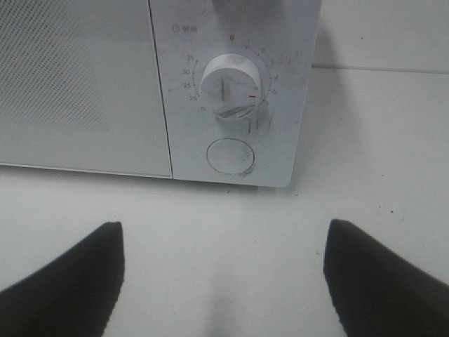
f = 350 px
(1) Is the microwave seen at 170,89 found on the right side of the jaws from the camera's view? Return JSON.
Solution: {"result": false}
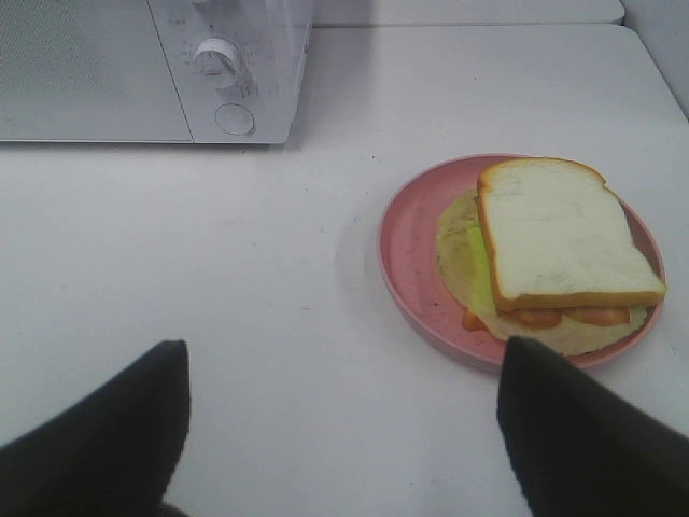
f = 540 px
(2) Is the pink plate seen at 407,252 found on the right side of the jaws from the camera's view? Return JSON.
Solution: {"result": true}
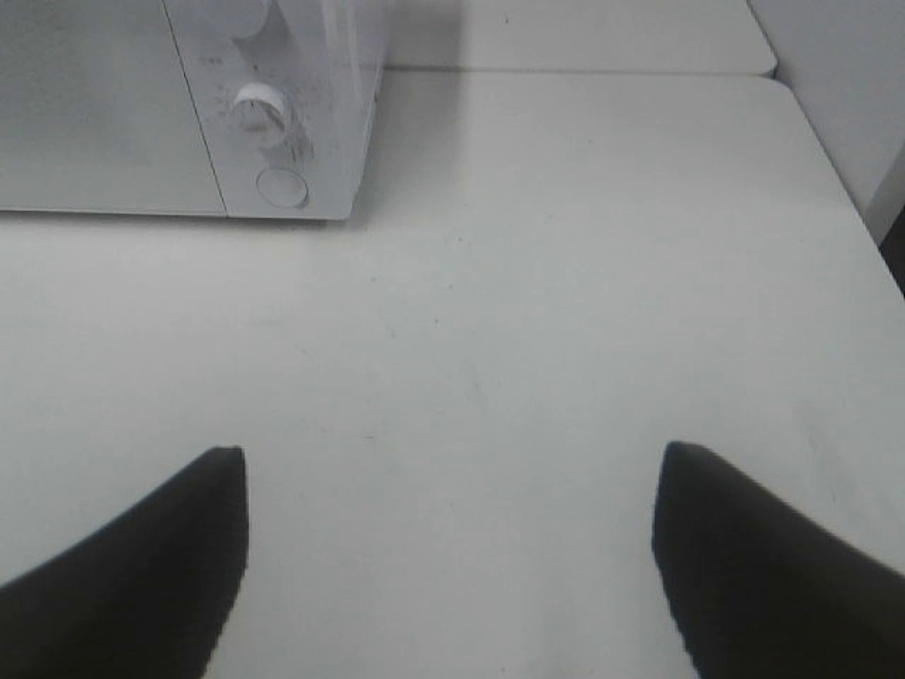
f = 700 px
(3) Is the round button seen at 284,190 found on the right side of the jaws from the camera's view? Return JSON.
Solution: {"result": false}
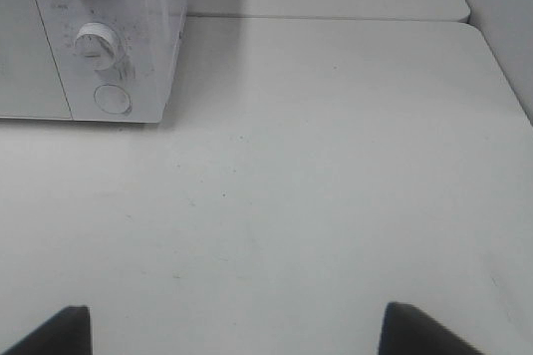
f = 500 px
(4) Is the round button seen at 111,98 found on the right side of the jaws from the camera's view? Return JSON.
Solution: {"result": false}
